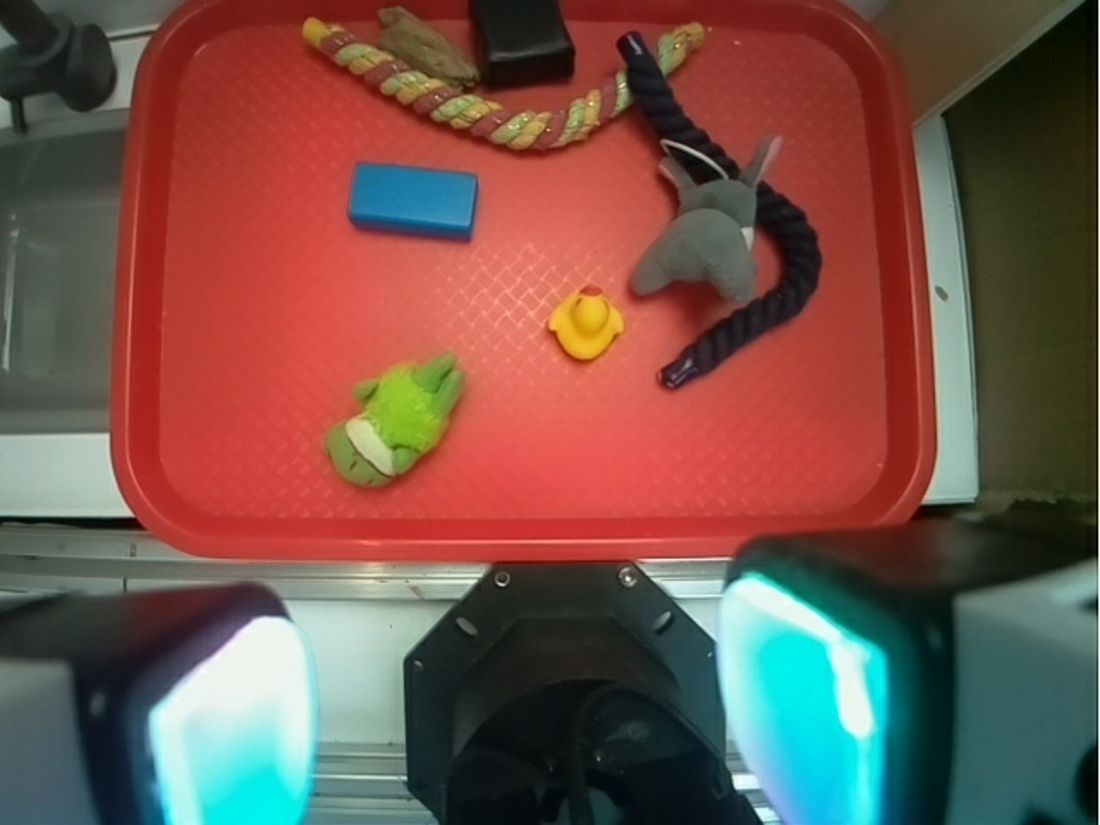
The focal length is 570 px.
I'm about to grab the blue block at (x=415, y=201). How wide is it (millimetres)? Approximately 32 mm.
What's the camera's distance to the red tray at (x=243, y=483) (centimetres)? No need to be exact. The depth is 27 cm.
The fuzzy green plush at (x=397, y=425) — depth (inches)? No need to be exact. That's 10 in.
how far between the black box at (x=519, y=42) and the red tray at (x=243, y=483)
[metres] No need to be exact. Straight line: 0.26 m.
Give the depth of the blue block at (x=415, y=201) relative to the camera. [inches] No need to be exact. Somewhere near 11 in.
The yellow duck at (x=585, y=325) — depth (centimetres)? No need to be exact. The camera is 26 cm from the yellow duck at (x=585, y=325).
